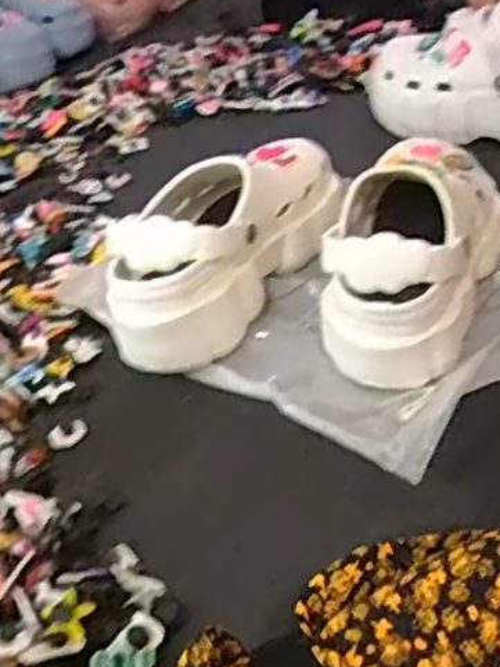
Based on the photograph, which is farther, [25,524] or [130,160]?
[130,160]

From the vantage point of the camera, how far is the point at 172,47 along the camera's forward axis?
3.884 ft

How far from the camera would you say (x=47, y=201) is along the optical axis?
2.641 feet

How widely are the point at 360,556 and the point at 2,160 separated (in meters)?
0.745

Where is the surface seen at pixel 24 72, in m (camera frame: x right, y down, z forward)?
(-0.318, -0.368, 1.133)

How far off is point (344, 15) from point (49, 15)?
45.2cm

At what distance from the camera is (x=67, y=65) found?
1240mm

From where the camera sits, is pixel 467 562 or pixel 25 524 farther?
pixel 25 524

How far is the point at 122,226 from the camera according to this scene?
1.887 feet

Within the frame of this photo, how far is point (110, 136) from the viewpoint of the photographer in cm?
95.6

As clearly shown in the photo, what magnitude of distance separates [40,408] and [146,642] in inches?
8.86

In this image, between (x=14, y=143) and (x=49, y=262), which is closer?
(x=49, y=262)

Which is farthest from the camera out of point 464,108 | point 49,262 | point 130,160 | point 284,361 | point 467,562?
point 130,160

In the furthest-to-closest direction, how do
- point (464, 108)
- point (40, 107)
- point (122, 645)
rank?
point (40, 107) > point (464, 108) > point (122, 645)

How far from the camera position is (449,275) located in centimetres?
51.6

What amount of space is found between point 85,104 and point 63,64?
26.6 centimetres

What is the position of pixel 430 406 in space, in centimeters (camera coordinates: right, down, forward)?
(11.5, 4.7, 49.8)

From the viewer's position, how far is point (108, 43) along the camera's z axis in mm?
1301

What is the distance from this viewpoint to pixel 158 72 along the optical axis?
107.3 cm

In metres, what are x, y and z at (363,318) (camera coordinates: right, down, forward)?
(0.075, -0.010, 0.521)

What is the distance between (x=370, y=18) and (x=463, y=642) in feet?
3.717

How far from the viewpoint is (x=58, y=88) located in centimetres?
105.1

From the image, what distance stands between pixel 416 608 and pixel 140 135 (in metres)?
0.774
